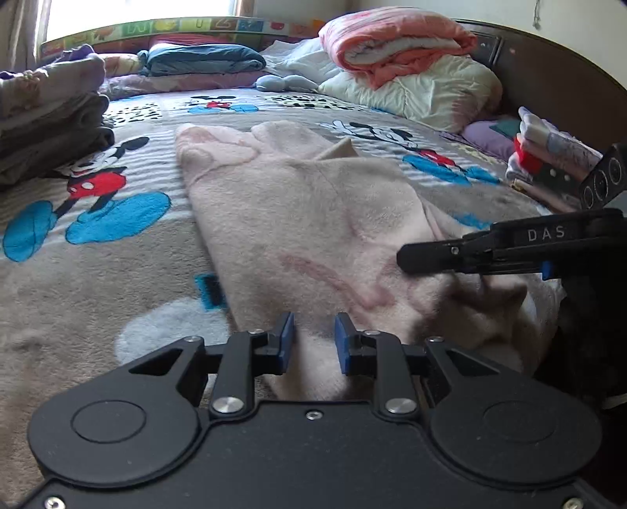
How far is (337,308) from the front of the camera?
0.160m

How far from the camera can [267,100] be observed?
0.805 m

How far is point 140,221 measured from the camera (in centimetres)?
22.7

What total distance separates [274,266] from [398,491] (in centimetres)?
14.6

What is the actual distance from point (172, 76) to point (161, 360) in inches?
50.95

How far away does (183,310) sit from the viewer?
0.540 ft

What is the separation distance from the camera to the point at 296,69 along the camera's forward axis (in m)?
1.183

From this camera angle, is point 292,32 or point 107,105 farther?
point 292,32

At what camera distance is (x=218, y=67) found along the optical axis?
1.059m

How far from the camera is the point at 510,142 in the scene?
677 millimetres

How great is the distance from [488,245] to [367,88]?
0.985m

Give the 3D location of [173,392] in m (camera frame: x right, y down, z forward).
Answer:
(-0.035, 0.035, 0.060)

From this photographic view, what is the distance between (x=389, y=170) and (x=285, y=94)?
0.839 m

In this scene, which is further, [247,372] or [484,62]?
[484,62]

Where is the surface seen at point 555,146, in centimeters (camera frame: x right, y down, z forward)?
(44.1, -19.4, 37.5)

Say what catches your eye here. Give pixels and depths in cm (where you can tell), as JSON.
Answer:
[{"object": "cartoon blanket", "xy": [98, 250], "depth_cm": 18.9}, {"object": "bed", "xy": [117, 274], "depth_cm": 17.5}, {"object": "cartoon-mouse blanket", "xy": [98, 219], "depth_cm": 22.1}, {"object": "dark headboard", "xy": [549, 70]}]

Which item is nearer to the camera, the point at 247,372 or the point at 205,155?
the point at 247,372

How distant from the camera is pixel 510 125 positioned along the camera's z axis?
715mm
